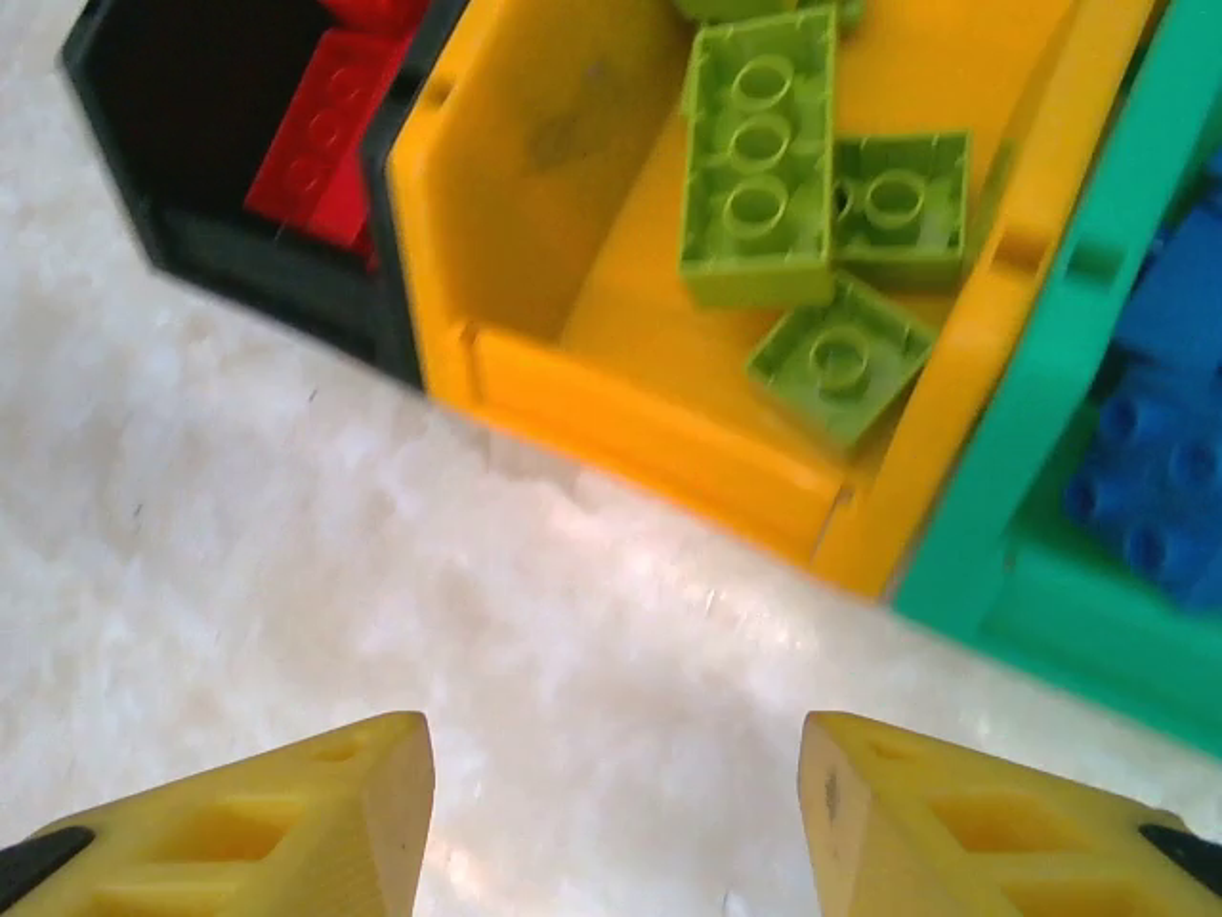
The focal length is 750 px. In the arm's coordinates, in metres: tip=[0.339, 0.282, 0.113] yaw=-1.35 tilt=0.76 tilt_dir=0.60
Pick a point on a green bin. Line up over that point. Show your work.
Green bin: at (1032, 440)
Where the gripper would land: (747, 703)
Gap right in the image ~ 0.057 m
Gap up in the image ~ 0.043 m
Image right, in the arm's axes = (cos(yaw), sin(yaw)) = (cos(-1.35), sin(-1.35)) = (0.219, -0.976)
Image up, in the arm's axes = (-sin(yaw), cos(yaw)) = (0.976, 0.219)
Move = gap right * image right + gap up * image up = 0.057 * (0.219, -0.976) + 0.043 * (0.976, 0.219) = (0.054, -0.046) m
Target = tip + move = (0.339, 0.282) + (0.054, -0.046) = (0.393, 0.236) m
Length of the move = sqrt(0.054**2 + (-0.046)**2) = 0.071 m
Lined up before the move (within 0.02 m)? 0.071 >= 0.02, so no
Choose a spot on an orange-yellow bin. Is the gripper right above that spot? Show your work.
Orange-yellow bin: at (631, 430)
Where the gripper would land: (747, 703)
Gap right in the image ~ -0.016 m
Gap up in the image ~ 0.060 m
Image right, in the arm's axes = (cos(yaw), sin(yaw)) = (cos(-1.35), sin(-1.35)) = (0.219, -0.976)
Image up, in the arm's axes = (-sin(yaw), cos(yaw)) = (0.976, 0.219)
Move = gap right * image right + gap up * image up = -0.016 * (0.219, -0.976) + 0.060 * (0.976, 0.219) = (0.055, 0.029) m
Target = tip + move = (0.339, 0.282) + (0.055, 0.029) = (0.394, 0.311) m
Length of the move = sqrt(0.055**2 + 0.029**2) = 0.062 m
Lined up (within 0.02 m)? 0.062 >= 0.02, so no
